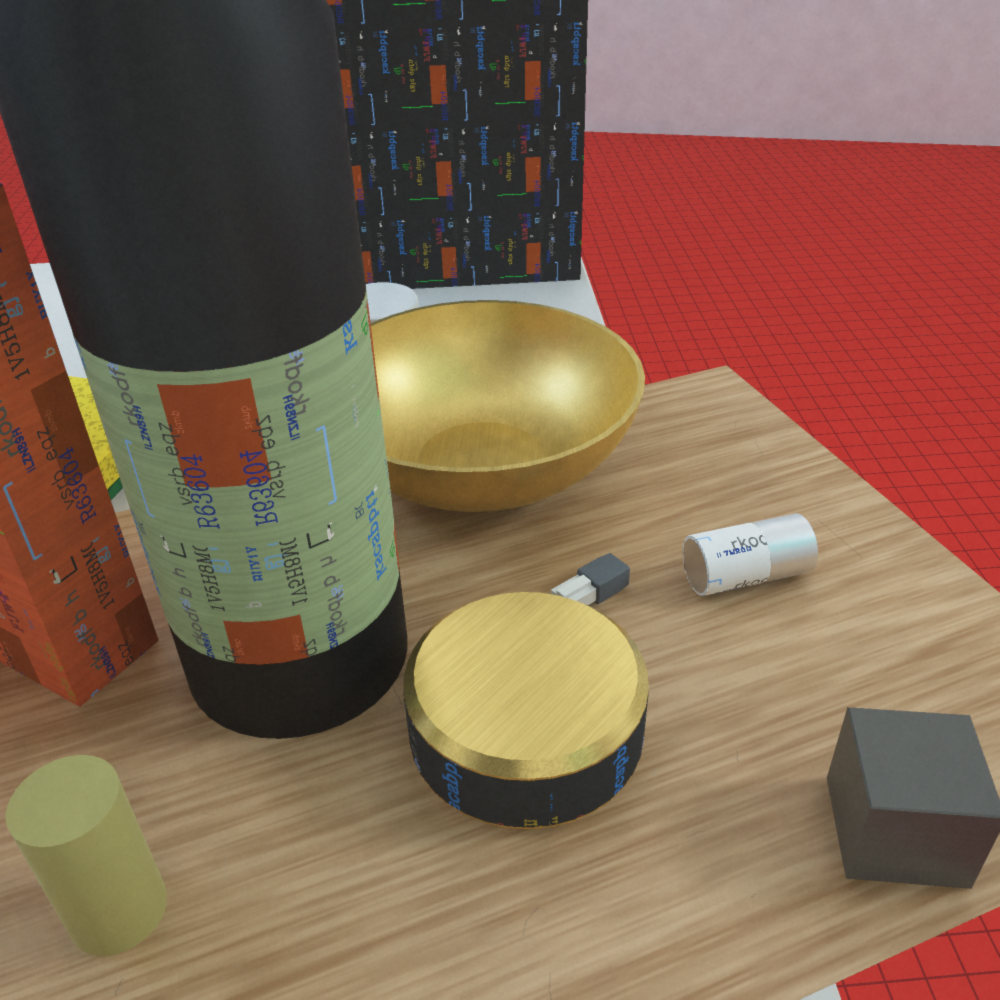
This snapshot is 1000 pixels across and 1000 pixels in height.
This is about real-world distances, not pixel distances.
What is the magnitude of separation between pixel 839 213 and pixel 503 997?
106.59 inches

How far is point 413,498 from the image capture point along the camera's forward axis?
16.81 inches

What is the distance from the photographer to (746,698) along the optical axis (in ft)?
1.20

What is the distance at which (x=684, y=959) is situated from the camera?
288 millimetres

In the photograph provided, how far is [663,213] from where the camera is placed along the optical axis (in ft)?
8.79

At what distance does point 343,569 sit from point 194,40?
0.17m

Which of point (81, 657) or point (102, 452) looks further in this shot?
point (102, 452)

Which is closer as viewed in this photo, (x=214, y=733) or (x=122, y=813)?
(x=122, y=813)

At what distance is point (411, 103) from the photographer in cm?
58.2

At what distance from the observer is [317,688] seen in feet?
1.13

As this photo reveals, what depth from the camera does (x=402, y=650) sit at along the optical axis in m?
0.38

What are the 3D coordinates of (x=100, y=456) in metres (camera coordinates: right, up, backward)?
(-0.191, 0.021, -0.462)

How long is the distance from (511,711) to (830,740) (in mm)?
121

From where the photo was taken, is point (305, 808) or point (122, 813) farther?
point (305, 808)

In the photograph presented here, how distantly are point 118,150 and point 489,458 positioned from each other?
28.2 centimetres

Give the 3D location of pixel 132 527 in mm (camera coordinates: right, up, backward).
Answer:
(-174, -13, -457)

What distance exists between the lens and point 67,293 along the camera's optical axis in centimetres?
26.3
